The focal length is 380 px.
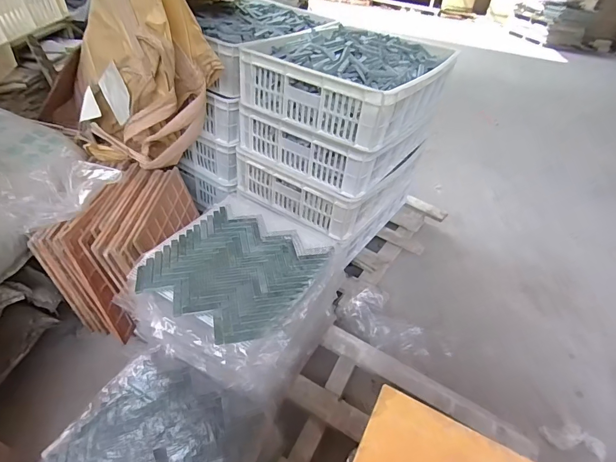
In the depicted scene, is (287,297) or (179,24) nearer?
(287,297)

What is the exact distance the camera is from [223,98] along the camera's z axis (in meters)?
1.017

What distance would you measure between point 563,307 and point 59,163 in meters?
1.614

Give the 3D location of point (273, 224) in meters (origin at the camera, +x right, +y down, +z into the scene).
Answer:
(-0.079, -0.016, 0.852)

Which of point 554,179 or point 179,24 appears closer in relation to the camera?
point 179,24

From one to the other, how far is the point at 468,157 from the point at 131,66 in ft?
5.302

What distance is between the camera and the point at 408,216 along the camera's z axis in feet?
4.807

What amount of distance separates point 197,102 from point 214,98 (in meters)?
0.070

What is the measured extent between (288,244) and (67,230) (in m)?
0.487

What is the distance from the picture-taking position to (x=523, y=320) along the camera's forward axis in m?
1.238

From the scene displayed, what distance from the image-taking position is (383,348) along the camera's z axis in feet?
3.427

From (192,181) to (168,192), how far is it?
28.2 centimetres

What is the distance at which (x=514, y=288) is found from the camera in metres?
1.337

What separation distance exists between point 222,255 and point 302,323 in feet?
0.687

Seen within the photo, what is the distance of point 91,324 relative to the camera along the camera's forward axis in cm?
101.9

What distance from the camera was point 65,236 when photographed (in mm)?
809

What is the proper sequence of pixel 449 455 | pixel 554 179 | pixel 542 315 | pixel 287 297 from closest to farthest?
1. pixel 449 455
2. pixel 287 297
3. pixel 542 315
4. pixel 554 179

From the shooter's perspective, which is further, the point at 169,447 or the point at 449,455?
the point at 169,447

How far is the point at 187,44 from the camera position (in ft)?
2.836

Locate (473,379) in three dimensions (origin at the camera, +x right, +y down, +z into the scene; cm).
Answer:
(45.0, 40.4, 102.6)

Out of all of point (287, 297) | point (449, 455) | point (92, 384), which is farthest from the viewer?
point (92, 384)

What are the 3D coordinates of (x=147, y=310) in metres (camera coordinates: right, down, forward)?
(-0.302, 0.149, 0.706)

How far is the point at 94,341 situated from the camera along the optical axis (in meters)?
1.009
